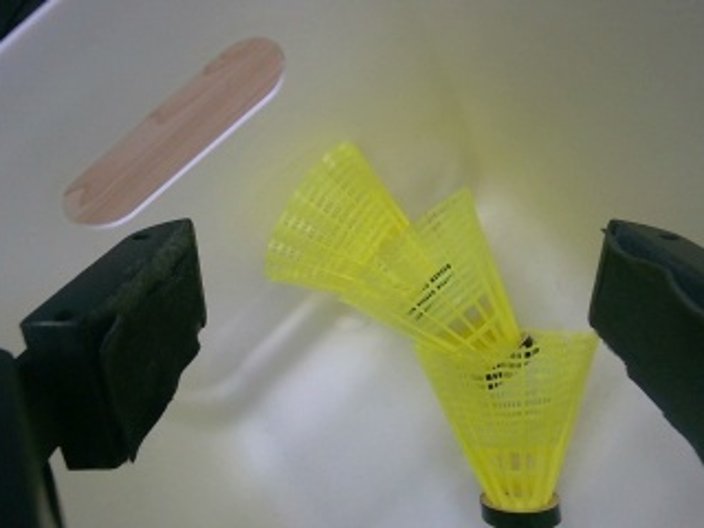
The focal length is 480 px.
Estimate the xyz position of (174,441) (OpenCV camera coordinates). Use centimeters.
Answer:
(-8.1, 8.1, 22.1)

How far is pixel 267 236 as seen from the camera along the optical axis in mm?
199

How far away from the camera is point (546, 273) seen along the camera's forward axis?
0.657 ft

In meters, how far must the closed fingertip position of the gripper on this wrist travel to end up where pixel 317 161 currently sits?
0.090

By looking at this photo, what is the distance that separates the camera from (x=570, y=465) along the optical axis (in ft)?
0.586

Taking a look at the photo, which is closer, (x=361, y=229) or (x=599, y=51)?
(x=361, y=229)

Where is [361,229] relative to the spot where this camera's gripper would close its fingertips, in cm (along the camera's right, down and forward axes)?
(-0.9, -1.6, 8.1)

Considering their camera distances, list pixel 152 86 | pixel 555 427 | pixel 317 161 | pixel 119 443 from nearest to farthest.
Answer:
pixel 119 443 → pixel 152 86 → pixel 555 427 → pixel 317 161

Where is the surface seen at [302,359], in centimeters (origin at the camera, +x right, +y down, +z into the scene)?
(-2.2, 4.3, 21.8)

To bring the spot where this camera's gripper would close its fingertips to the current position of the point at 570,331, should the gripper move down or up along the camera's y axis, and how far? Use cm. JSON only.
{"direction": "down", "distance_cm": 2.5}

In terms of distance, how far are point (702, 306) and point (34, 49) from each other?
0.148 meters

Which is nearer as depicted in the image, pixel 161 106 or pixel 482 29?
pixel 161 106

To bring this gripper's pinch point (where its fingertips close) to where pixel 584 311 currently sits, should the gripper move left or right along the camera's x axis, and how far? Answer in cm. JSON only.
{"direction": "right", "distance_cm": 8.2}

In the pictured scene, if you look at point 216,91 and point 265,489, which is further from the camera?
point 265,489

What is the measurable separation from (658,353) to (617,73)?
18.7 centimetres

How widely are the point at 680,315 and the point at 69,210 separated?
0.525 feet

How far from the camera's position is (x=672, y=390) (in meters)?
0.078

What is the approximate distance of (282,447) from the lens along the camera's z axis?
0.690 ft

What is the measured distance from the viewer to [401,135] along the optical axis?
0.198 m

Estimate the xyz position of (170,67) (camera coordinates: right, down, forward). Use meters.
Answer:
(-0.051, -0.056, 0.136)

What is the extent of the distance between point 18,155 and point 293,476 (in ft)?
0.513

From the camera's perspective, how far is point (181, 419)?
223mm

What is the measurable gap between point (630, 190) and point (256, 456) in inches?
7.89

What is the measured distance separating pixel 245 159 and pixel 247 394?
0.356ft

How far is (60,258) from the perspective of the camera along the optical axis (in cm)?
15.6

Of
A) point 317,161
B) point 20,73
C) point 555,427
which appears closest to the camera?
point 20,73

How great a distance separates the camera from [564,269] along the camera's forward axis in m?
0.200
